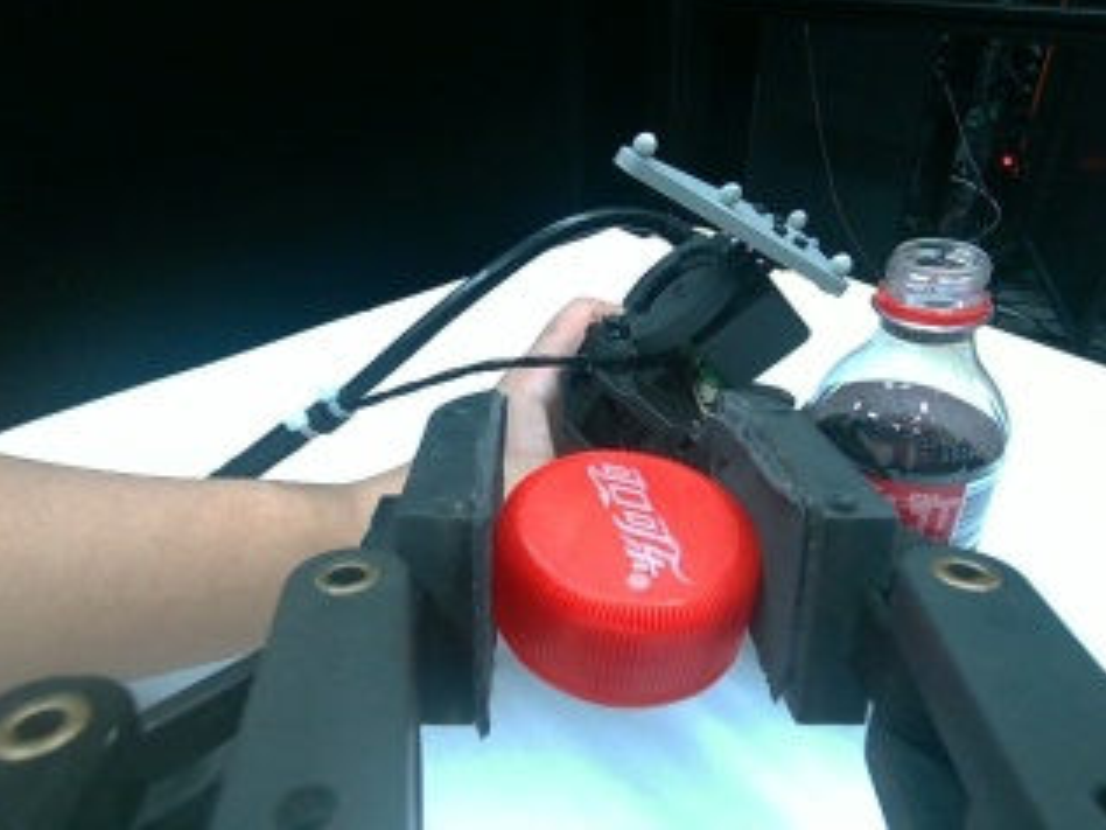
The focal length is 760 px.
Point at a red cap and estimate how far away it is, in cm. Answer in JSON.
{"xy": [628, 544], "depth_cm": 8.5}
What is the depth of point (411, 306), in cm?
57.3
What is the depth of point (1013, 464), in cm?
38.0
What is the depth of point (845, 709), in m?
0.08
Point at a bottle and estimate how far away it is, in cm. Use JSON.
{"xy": [904, 407], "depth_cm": 23.9}
